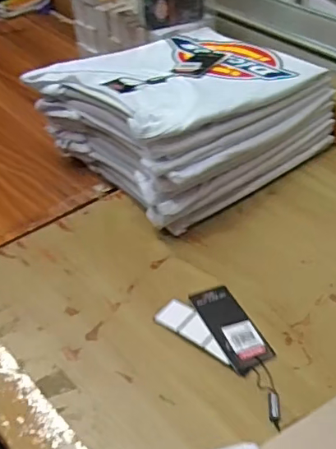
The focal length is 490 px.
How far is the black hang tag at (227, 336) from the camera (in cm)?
53.2
